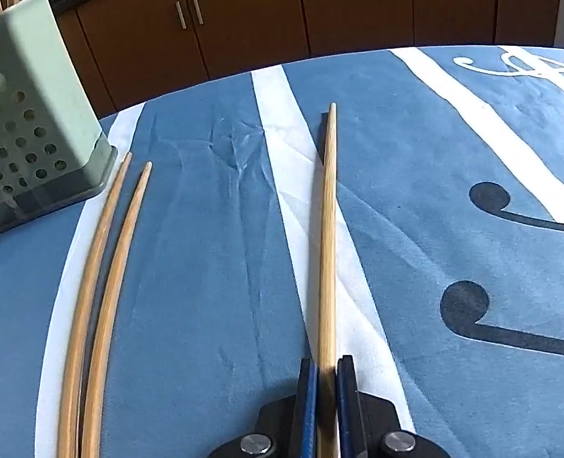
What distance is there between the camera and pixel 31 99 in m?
0.180

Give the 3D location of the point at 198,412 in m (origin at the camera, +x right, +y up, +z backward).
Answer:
(-0.032, -0.065, -0.123)

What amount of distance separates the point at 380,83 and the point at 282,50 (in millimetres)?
1144

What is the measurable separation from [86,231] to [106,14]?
122.4 centimetres

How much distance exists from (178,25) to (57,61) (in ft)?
3.754

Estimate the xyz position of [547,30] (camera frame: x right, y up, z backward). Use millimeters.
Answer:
(1145, 961, -1227)

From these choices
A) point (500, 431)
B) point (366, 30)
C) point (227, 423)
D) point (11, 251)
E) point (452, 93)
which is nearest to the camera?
point (500, 431)

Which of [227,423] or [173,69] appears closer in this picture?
[227,423]

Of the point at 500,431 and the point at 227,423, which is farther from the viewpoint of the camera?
the point at 227,423

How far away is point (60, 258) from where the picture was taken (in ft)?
0.663

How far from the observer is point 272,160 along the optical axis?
21.9 centimetres

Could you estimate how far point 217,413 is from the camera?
0.122 meters

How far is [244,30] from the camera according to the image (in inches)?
47.23

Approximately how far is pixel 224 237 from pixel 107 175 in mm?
126

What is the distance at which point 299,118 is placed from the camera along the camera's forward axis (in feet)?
0.820

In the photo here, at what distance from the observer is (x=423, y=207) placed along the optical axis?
6.80 inches

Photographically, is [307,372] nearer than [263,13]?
Yes

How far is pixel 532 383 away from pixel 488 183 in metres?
0.111

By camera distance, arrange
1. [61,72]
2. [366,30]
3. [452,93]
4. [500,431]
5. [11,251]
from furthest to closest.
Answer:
[366,30] > [452,93] > [11,251] > [61,72] > [500,431]

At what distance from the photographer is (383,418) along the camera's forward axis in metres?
0.084

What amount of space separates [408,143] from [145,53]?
1.269 meters

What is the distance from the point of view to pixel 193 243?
0.184 metres

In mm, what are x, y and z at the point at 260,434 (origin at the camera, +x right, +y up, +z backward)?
(-6, -47, -78)
